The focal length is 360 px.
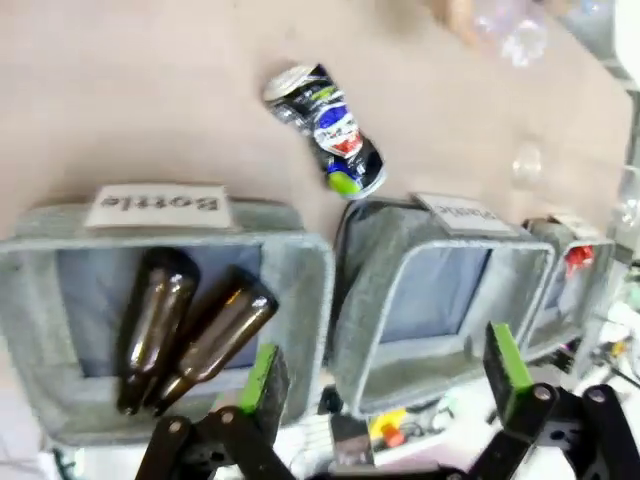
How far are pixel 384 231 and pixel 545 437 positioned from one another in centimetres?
26.5

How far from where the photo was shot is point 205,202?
281 mm

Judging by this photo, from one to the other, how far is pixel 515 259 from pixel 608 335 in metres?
1.575

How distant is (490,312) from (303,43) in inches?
18.44

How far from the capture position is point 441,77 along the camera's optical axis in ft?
1.222

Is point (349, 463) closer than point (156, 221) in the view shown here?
No

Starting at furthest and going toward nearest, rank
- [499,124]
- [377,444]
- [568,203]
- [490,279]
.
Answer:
[377,444] > [568,203] > [490,279] > [499,124]

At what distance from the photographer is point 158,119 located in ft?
0.914

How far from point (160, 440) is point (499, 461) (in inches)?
3.81

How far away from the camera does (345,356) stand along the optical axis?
1.226ft

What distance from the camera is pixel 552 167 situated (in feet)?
1.686

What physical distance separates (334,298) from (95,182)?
27.6 centimetres

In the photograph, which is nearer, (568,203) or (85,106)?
(85,106)

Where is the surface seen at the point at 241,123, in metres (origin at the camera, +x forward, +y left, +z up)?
(0.310, 0.071, 0.110)

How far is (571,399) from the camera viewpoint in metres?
0.089

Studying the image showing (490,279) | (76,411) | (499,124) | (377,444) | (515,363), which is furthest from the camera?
(377,444)

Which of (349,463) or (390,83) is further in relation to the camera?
(349,463)

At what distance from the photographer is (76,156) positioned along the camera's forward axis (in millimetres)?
259

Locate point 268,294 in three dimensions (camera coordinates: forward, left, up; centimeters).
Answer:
(32.9, 4.7, -4.5)

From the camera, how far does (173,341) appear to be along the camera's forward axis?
0.311 m

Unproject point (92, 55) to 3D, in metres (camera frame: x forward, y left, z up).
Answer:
(0.233, 0.191, 0.160)

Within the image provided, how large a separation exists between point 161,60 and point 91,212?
0.140 metres

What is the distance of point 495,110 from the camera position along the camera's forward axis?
1.384 ft
